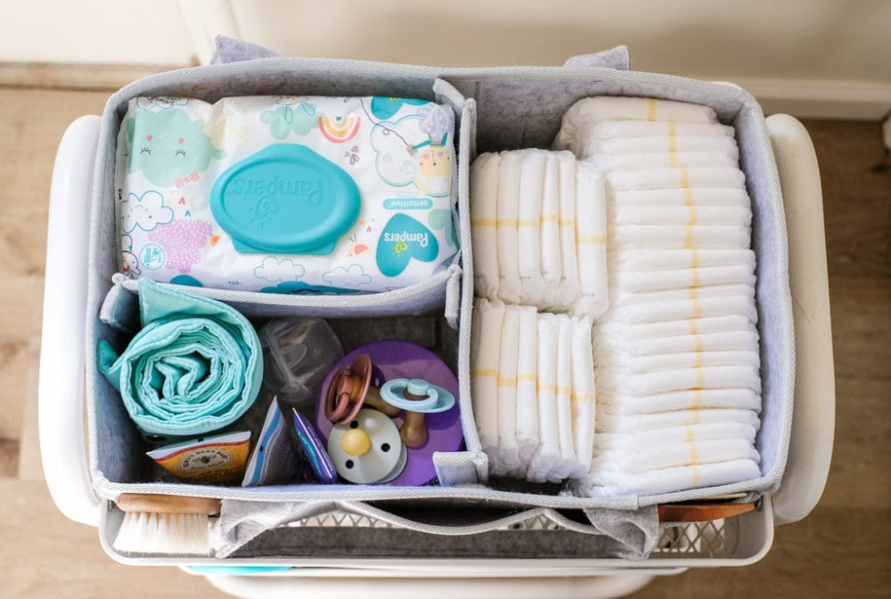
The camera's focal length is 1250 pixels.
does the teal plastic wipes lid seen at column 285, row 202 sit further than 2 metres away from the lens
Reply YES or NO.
NO

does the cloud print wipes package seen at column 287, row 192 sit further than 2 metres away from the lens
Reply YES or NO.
NO

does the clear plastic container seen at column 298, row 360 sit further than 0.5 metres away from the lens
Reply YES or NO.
YES

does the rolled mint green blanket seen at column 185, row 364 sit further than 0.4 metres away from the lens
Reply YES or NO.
YES

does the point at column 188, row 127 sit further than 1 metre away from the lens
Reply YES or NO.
NO

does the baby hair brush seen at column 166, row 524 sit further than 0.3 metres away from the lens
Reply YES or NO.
YES

